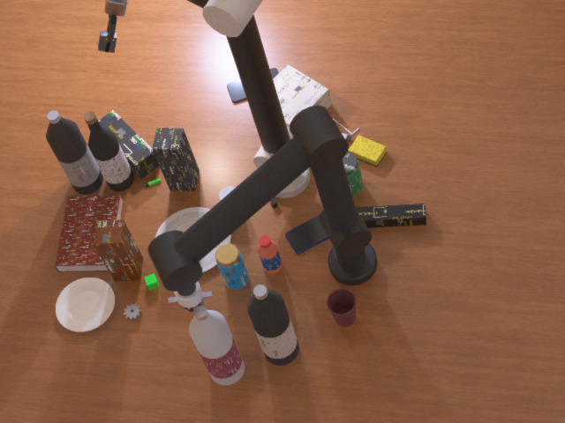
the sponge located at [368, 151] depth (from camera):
3.3 m
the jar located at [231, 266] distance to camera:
3.0 m
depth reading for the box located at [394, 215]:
3.1 m
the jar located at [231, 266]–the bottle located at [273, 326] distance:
0.3 m
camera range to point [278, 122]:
3.0 m
